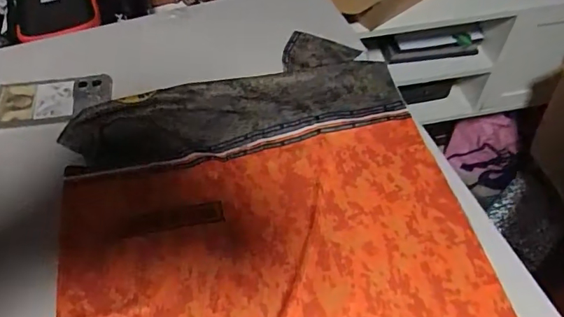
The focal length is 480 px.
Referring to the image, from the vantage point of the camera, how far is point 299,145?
65.8 cm

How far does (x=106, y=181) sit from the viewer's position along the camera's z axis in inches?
25.30

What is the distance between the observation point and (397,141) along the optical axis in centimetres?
66.1

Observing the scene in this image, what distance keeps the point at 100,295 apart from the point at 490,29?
39.60 inches

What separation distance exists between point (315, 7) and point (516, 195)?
2.996 feet

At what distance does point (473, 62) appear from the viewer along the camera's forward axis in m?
1.140

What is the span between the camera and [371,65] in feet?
2.387

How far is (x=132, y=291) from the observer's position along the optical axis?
1.781 ft

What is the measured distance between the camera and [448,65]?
1.155m

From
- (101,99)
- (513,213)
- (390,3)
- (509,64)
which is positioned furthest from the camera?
(513,213)

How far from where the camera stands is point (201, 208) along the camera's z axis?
61.4 centimetres

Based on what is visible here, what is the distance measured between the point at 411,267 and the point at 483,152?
98.4cm

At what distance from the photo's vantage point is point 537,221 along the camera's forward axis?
137.2cm

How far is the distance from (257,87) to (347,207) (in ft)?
0.751

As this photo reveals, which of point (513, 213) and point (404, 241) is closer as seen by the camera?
point (404, 241)

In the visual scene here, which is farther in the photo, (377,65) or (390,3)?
(390,3)

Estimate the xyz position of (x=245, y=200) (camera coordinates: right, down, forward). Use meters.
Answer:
(-0.047, 0.054, 0.619)

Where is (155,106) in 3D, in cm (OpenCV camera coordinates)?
(-18.2, -7.4, 69.3)

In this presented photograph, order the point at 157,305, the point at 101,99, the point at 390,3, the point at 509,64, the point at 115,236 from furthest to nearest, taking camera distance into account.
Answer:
1. the point at 509,64
2. the point at 390,3
3. the point at 101,99
4. the point at 115,236
5. the point at 157,305

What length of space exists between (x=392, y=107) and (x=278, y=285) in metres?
0.309

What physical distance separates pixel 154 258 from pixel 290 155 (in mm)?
220

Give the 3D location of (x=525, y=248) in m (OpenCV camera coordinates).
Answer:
(0.696, 0.256, 1.381)

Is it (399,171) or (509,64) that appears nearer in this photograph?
(399,171)
